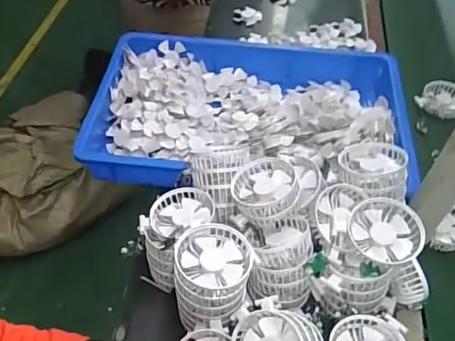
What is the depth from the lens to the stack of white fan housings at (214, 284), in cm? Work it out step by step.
Edge pixels: (209, 224), (209, 325)
Physical size parallel to the image plane ≈ 12.7 cm
Apparent size = 325 - 224 = 101 px
Focal length ≈ 450 px
Depth = focal length · physical size / apparent size = 450 · 12.7 / 101 = 56.6 cm
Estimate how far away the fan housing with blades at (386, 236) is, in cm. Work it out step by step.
Edge pixels: (348, 232), (425, 232)
Physical size parallel to the image plane ≈ 9.8 cm
Apparent size = 425 - 348 = 77 px
Depth = focal length · physical size / apparent size = 450 · 9.8 / 77 = 57.3 cm
